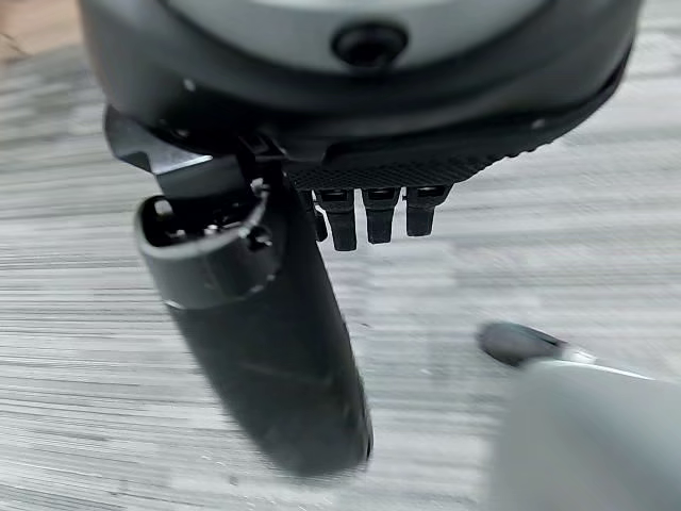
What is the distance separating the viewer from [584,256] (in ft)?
1.865

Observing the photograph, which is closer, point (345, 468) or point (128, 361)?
point (345, 468)

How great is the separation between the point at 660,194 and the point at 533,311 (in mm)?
309

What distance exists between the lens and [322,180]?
74 mm

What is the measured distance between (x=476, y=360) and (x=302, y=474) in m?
0.529

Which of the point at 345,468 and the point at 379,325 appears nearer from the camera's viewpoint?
the point at 345,468

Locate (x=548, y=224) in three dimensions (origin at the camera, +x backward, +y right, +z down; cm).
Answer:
(-58.7, 38.0, -7.6)

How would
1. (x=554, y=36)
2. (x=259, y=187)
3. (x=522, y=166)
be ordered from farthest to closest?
1. (x=522, y=166)
2. (x=259, y=187)
3. (x=554, y=36)

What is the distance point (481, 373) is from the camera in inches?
21.83

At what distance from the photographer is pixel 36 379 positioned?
2.377 feet

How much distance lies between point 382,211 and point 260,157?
86 mm

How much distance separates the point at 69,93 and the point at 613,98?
50.72 inches

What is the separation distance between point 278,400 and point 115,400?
784mm

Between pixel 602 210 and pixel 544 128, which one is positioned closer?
pixel 544 128

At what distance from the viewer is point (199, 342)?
72 mm

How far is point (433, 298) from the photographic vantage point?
0.591 m

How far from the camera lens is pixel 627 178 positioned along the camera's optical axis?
1.909ft

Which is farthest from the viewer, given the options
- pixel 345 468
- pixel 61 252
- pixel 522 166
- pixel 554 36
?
pixel 61 252

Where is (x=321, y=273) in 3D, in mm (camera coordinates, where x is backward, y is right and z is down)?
(-82, -4, 2)

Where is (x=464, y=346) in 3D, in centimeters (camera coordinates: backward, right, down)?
(-56.7, 22.0, 14.1)

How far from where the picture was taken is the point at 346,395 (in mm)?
94

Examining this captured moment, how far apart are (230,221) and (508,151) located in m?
0.057

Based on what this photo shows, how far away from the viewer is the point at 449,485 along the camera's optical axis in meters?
0.528
